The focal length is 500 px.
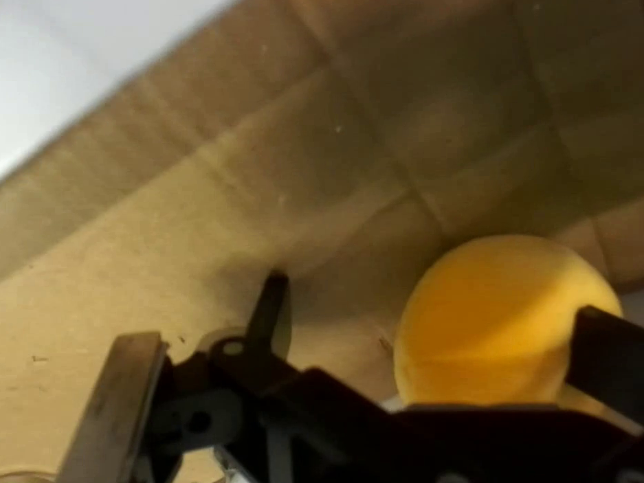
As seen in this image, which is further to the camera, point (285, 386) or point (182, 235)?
point (182, 235)

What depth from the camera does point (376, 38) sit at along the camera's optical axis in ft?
0.36

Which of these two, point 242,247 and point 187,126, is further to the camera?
point 242,247

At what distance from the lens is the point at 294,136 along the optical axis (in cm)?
12.3

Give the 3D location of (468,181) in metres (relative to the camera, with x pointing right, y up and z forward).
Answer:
(0.039, 0.016, 0.132)

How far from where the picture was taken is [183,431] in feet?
0.29

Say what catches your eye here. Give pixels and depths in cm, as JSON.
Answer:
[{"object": "orange plushy", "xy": [494, 316], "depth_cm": 12.4}]

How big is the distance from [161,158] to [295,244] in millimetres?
43

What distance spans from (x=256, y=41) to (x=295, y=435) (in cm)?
8.1

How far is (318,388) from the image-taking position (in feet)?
0.31

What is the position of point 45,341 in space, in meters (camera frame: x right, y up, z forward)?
(-0.086, -0.031, 0.160)

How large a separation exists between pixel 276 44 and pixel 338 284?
73 millimetres

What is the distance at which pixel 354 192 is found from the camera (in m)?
0.13

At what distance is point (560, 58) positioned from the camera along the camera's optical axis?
0.12 metres

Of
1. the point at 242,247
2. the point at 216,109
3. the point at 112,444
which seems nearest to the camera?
the point at 112,444

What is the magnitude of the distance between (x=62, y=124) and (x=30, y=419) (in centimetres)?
12.2

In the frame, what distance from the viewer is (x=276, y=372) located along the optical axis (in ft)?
0.35

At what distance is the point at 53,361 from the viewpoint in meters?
0.17
